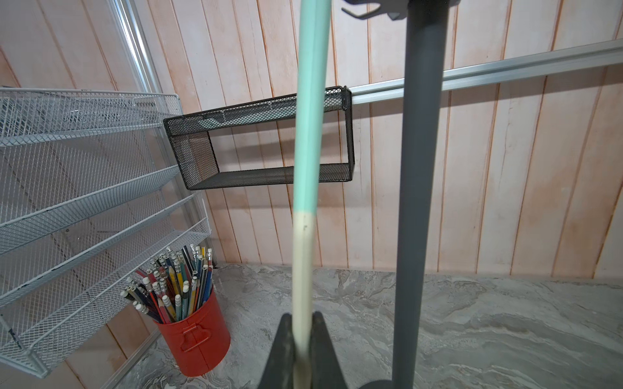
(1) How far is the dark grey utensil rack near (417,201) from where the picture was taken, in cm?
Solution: 10.1
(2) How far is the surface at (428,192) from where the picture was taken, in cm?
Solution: 10.0
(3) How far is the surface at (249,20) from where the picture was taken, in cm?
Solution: 42.9
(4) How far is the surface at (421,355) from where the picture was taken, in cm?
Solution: 33.8
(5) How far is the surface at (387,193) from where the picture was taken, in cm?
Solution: 48.0
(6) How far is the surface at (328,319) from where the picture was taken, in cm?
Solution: 42.0
